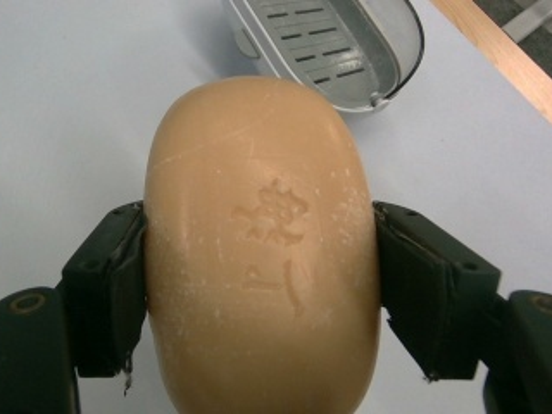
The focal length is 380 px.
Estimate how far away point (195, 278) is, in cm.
7.8
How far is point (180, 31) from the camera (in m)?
0.25
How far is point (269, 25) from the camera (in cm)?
20.3
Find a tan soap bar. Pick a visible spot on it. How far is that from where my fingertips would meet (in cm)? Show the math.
Where the fingertips would meet: at (258, 228), depth ≈ 11.2 cm
Tan soap bar: at (263, 278), depth ≈ 7.6 cm
Forward = object depth - fingertip depth = 7.6 - 11.2 = -3.6 cm
Right of the fingertips ≈ -0.2 cm
Down from the fingertips ≈ 0.8 cm
Straight-line distance = √(forward² + right² + down²) = √((-3.6)² + (-0.2)² + 0.8²) = 3.7 cm
